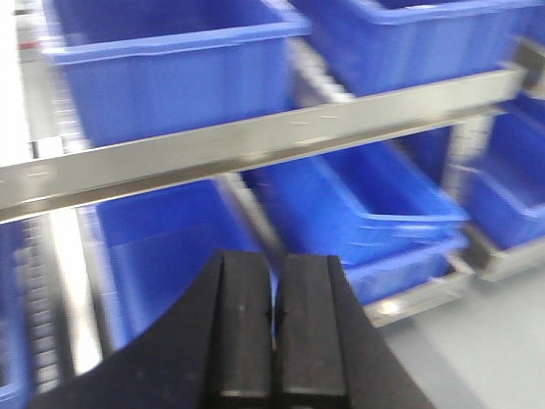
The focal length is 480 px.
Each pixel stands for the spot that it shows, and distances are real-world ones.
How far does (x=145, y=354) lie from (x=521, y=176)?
2017mm

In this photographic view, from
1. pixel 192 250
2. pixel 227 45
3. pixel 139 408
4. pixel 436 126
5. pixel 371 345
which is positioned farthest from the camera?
pixel 192 250

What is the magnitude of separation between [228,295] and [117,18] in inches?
52.53

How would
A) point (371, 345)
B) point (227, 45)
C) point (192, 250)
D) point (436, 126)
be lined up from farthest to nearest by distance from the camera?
point (192, 250), point (436, 126), point (227, 45), point (371, 345)

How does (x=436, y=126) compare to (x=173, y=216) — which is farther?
(x=173, y=216)

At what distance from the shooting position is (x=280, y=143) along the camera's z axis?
0.80 meters

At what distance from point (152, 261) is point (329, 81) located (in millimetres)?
751

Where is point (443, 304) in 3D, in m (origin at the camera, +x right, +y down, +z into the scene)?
(0.544, 0.317, 1.584)

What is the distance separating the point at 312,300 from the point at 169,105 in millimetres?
625

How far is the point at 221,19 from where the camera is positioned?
900 millimetres

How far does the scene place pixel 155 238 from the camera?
138.8cm

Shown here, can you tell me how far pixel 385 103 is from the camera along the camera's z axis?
0.88 m

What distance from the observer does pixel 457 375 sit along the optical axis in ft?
4.49

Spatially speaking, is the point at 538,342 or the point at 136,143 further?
the point at 538,342

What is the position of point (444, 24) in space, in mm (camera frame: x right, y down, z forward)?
(321, -337, 901)

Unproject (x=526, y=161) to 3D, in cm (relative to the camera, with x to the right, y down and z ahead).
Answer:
(94.6, -16.2, 183.4)

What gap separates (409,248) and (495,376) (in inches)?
16.48

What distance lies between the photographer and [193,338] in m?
0.09

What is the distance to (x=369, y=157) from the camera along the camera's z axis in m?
1.57

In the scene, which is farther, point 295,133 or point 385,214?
point 385,214

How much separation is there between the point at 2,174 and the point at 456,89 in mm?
856

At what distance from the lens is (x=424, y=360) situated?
1408mm

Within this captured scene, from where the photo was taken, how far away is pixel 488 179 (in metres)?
1.50
